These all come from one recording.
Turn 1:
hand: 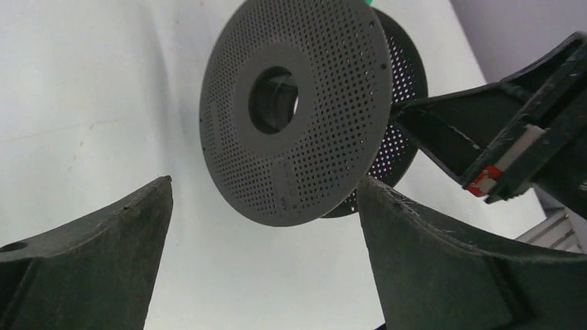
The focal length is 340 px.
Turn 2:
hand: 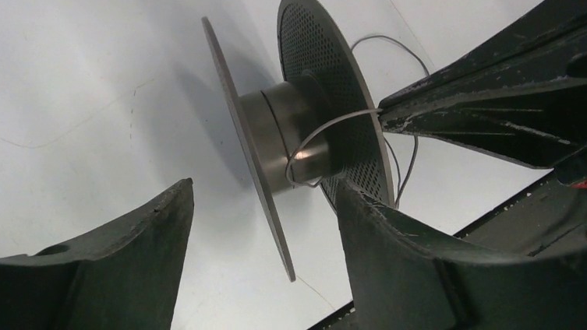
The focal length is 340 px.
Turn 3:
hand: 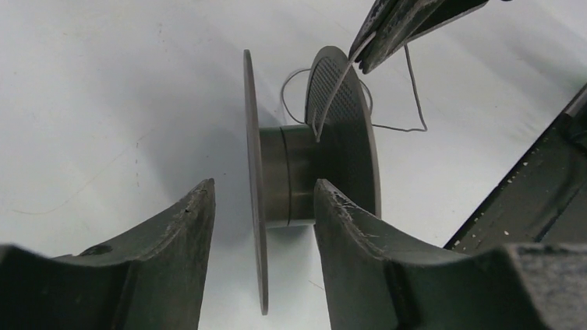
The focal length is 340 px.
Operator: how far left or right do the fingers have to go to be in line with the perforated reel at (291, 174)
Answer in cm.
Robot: right by 1.9cm
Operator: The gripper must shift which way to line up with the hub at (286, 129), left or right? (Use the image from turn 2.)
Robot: right
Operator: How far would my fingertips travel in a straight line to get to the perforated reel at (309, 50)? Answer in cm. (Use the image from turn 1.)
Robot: roughly 13.0cm
